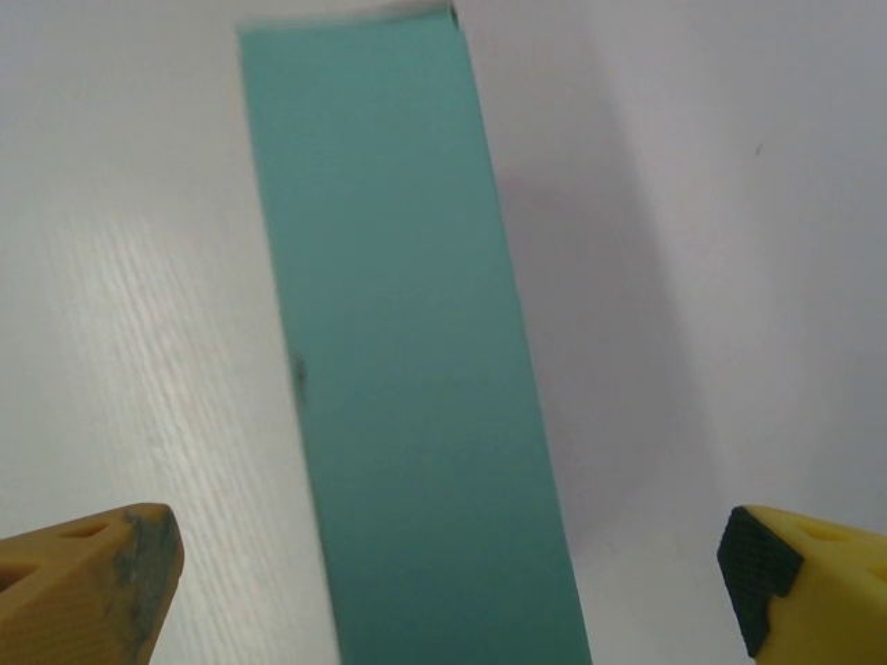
does the gripper's pointing line pass within 1.1 cm of the box at (402, 360)
a. No
b. Yes
Answer:
a
Going 3.9 cm along the direction the fingers point: short of the box at (402, 360) still?
a. Yes
b. No
Answer:
b
